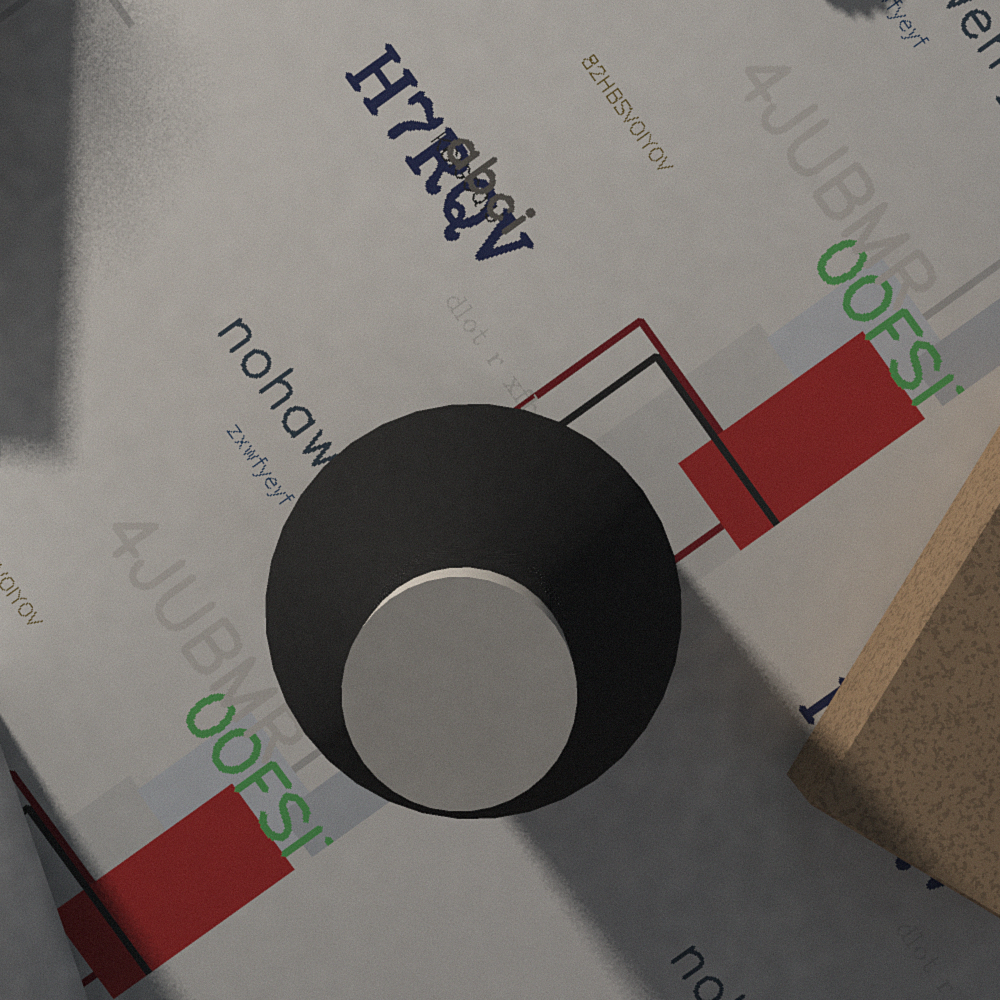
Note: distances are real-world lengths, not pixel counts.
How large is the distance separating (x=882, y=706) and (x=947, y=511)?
0.229ft

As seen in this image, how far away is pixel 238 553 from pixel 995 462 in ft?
0.665

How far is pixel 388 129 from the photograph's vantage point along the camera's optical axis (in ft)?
1.847

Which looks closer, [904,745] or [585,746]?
[585,746]

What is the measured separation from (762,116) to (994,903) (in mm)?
214

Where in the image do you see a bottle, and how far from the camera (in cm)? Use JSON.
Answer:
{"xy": [469, 627], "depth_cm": 26.6}

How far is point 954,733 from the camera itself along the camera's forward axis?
521mm

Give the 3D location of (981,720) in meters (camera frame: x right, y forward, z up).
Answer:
(0.120, 0.521, -0.055)

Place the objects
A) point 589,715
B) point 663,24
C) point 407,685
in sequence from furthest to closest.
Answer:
point 663,24
point 589,715
point 407,685

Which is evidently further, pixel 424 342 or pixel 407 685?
pixel 424 342

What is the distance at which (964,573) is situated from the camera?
0.520 meters

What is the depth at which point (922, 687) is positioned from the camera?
1.709 feet

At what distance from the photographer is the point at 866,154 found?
1.846 ft

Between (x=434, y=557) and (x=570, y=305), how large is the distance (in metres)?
0.262

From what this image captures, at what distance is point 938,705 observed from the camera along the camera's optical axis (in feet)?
1.710

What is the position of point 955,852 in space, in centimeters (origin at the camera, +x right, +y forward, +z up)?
(11.4, 52.2, -8.8)

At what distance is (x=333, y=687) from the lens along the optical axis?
1.154 ft

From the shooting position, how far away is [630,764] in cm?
56.9
